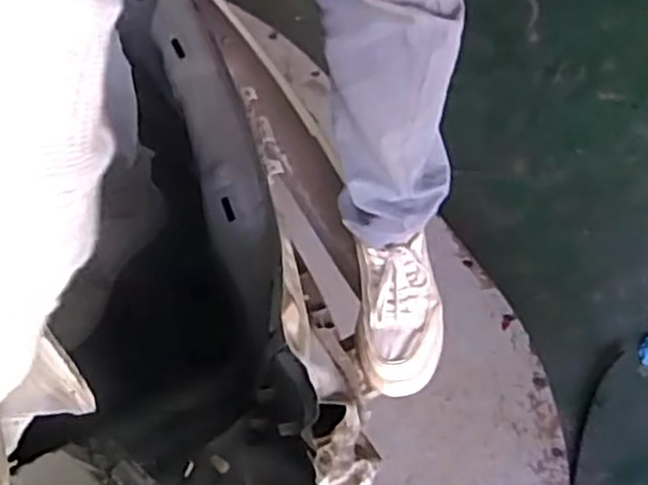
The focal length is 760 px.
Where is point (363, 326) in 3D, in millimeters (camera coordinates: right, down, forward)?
(48, 103, 904)

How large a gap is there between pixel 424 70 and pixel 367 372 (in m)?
0.36

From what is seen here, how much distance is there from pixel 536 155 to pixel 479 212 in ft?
0.69

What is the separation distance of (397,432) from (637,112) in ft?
3.62

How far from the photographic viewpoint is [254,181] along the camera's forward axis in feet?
2.63

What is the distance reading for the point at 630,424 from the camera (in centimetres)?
159.4

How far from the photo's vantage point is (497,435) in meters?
1.43

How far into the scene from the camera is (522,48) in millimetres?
2091

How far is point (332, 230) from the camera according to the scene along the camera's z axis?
1.05 m

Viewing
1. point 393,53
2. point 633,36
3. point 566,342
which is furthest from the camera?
point 633,36

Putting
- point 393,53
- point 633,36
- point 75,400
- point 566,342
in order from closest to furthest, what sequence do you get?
point 75,400, point 393,53, point 566,342, point 633,36

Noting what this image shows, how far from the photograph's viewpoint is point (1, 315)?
9.07 inches

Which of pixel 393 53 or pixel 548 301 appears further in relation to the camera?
pixel 548 301

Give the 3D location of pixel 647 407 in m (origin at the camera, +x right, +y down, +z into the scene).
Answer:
(0.698, 0.359, 1.607)

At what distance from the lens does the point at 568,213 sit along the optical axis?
1811 millimetres

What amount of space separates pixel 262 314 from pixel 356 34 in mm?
269

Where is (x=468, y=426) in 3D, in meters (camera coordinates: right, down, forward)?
(0.278, 0.356, 1.428)

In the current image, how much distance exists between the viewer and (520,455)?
1.41 meters

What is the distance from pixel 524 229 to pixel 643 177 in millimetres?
342

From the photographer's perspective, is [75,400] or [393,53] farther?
[393,53]

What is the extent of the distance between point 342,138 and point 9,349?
61.9 cm

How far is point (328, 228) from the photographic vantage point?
1058mm
